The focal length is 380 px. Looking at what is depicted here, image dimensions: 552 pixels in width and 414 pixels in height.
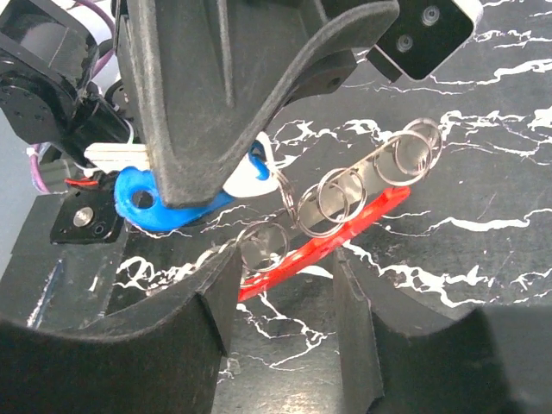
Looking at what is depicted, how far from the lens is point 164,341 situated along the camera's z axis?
0.221 ft

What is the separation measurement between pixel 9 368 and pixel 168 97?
0.080m

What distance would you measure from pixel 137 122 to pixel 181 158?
0.084 feet

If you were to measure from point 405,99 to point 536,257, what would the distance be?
0.164 metres

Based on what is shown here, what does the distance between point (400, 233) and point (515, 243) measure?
73mm

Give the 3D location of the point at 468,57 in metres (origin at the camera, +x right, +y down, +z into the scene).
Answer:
(0.170, -0.132, 0.318)

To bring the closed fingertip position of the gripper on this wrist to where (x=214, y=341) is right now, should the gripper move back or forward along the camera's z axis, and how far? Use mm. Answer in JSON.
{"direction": "back", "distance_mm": 46}

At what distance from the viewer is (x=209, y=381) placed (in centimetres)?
9.9

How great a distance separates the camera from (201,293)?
95 millimetres

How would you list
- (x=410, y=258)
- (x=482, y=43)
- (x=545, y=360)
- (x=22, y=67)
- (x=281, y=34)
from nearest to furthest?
(x=545, y=360)
(x=281, y=34)
(x=410, y=258)
(x=22, y=67)
(x=482, y=43)

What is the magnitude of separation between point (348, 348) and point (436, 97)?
272mm

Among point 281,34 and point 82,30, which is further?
point 82,30

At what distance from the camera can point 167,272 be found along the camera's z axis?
30.4 centimetres

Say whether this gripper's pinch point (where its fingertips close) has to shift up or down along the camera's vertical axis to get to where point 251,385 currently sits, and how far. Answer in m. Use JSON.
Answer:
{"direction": "down", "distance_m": 0.096}

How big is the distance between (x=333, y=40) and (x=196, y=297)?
100mm

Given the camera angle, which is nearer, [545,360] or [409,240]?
[545,360]

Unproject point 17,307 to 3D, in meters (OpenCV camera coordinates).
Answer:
(-0.220, 0.086, 0.334)

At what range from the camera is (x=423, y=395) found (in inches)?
1.93

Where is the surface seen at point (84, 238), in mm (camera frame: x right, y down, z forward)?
(-171, 28, 346)

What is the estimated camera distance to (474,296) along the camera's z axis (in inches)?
8.83

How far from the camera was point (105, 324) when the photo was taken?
0.248 ft

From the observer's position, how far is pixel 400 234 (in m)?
0.260

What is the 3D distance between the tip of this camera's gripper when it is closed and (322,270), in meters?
0.122

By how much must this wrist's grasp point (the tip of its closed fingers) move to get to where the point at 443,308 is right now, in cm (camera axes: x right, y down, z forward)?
(10.2, 4.5, 7.8)

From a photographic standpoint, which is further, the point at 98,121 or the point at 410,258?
the point at 98,121

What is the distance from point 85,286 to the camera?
12.94 inches

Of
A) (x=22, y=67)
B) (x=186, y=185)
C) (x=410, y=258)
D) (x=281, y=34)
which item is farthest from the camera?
(x=22, y=67)
